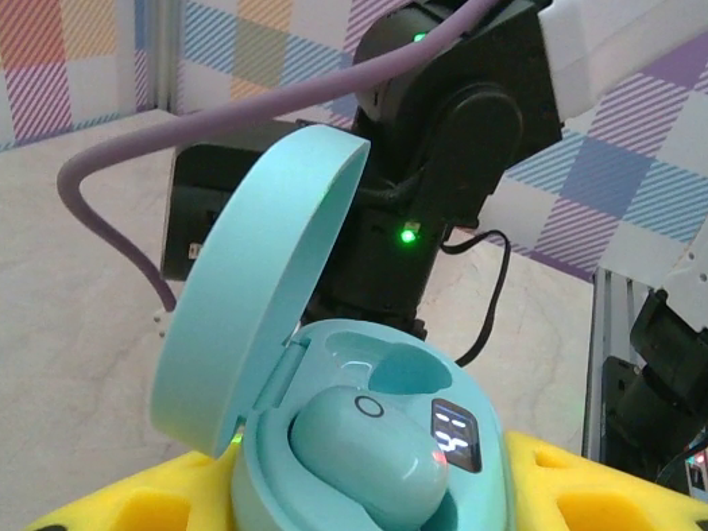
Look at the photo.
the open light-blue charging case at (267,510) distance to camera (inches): 2.4
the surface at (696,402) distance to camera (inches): 14.9
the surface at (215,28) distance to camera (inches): 32.0
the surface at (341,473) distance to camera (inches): 2.6
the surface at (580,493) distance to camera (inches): 2.7
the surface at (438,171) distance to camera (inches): 7.6
